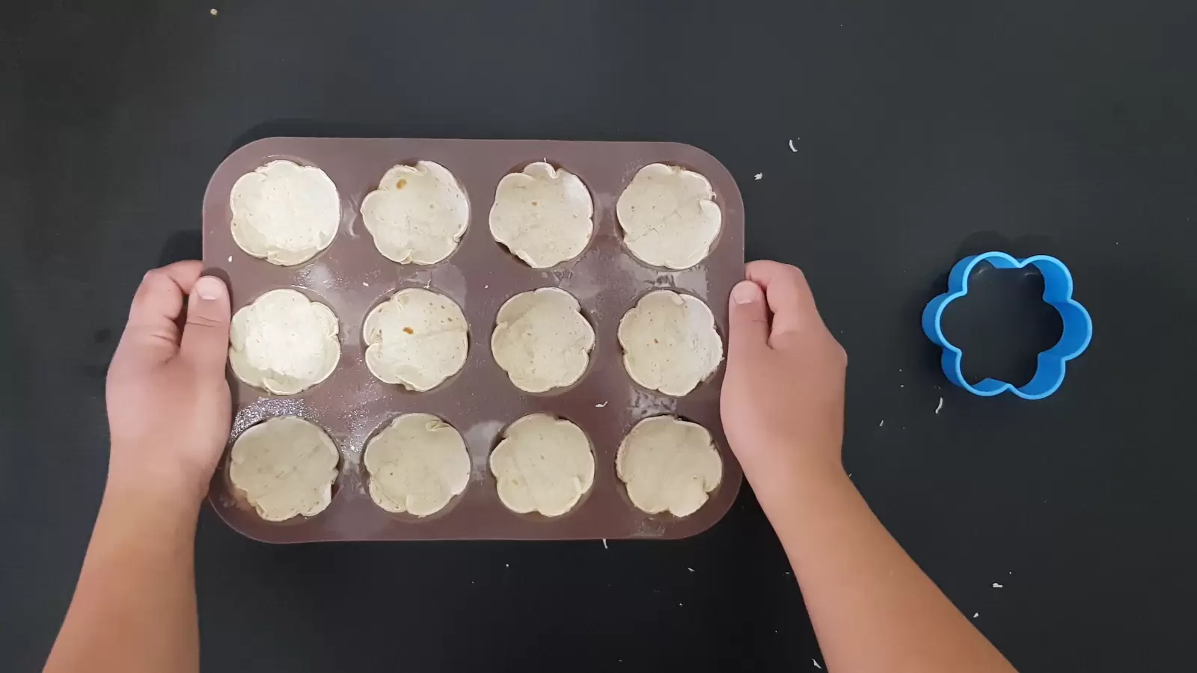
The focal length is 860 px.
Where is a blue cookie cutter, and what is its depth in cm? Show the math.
Pixel: (1047, 357)
Opposite edges: (923, 318), (1092, 332)
Size in pixels = √((1092 - 923)² + (332 - 318)²) = 170 px
Real size ≈ 11.0 cm
Depth = focal length · real size / size in pixels = 860 · 11.0 / 170 = 55.6 cm
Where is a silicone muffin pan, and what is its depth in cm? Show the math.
Pixel: (482, 300)
Opposite edges: (233, 306), (726, 339)
Size in pixels = √((726 - 233)² + (339 - 306)²) = 494 px
Real size ≈ 29.6 cm
Depth = focal length · real size / size in pixels = 860 · 29.6 / 494 = 51.5 cm
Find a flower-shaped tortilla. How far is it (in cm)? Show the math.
Pixel: (284, 342)
Opposite edges: (229, 348), (337, 338)
Size in pixels = √((337 - 229)² + (348 - 338)²) = 108 px
Real size ≈ 6.4 cm
Depth = focal length · real size / size in pixels = 860 · 6.4 / 108 = 51.0 cm
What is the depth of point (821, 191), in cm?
56.4
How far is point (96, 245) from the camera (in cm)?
53.1
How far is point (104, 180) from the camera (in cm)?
53.2
